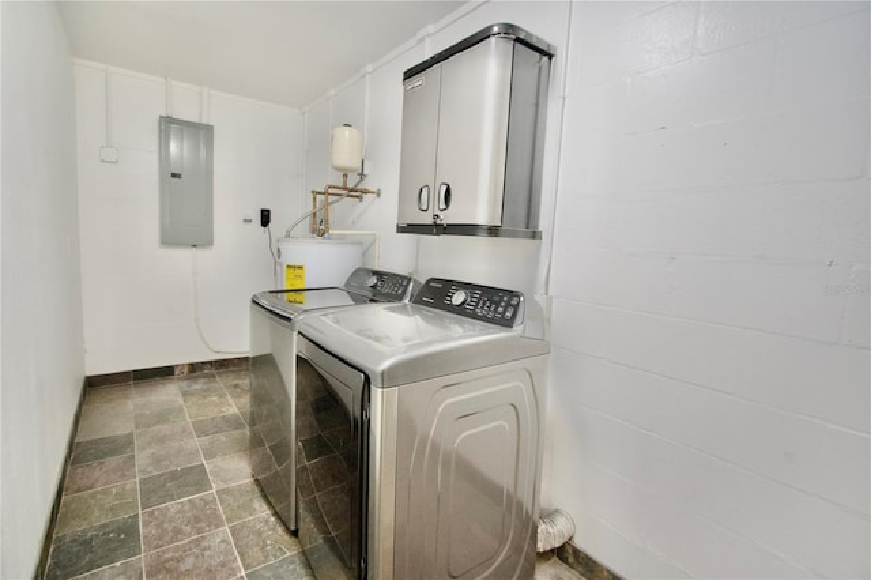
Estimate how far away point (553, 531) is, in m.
1.481
